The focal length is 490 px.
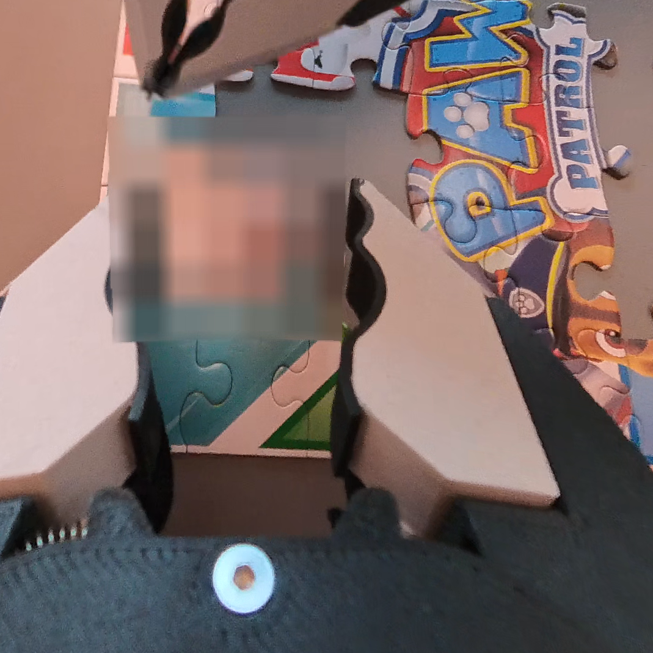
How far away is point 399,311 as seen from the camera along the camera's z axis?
92 millimetres

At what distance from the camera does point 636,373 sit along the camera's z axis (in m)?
0.17

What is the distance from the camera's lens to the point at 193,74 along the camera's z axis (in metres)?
0.12

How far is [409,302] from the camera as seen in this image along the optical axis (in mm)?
94

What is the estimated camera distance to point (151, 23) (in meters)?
0.10

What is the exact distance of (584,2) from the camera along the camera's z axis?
17.8 cm

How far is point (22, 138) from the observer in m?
0.13

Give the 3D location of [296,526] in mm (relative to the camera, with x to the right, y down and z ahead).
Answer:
(-11, 54, 151)

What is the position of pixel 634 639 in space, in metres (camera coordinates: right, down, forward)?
(0.029, 0.029, 0.060)

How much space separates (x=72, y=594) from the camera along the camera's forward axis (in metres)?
0.05

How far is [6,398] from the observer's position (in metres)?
0.07

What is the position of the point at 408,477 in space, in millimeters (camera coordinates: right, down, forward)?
(10, 19, 72)

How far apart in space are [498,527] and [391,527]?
1.3 centimetres
